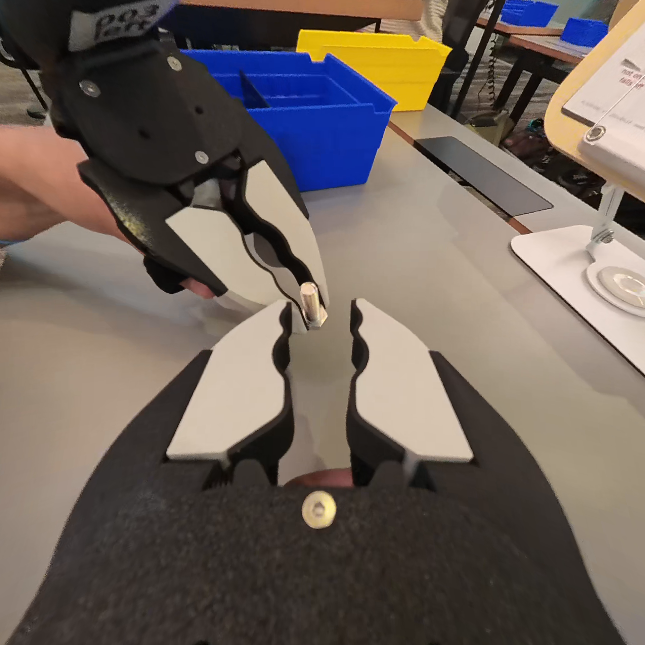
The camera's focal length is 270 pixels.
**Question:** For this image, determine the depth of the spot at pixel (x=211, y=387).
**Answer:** Somewhere near 3.1in.

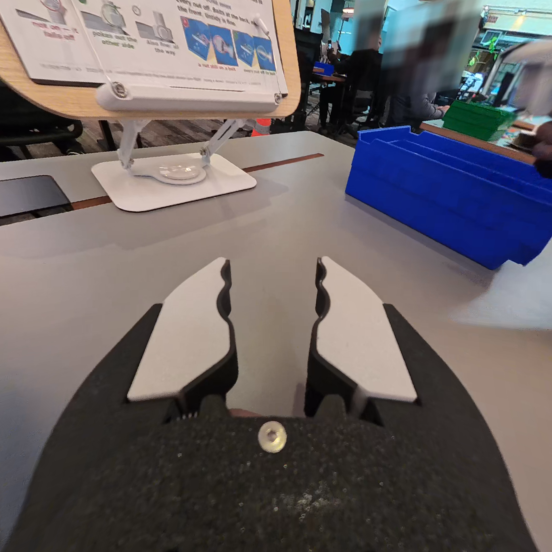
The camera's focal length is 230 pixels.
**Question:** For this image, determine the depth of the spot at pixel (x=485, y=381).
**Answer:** Somewhere near 8.1in.

